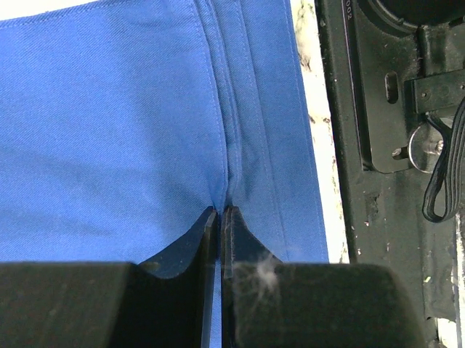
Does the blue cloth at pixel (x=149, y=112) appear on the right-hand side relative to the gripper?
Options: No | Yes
No
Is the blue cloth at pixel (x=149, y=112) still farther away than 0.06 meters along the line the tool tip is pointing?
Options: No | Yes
No
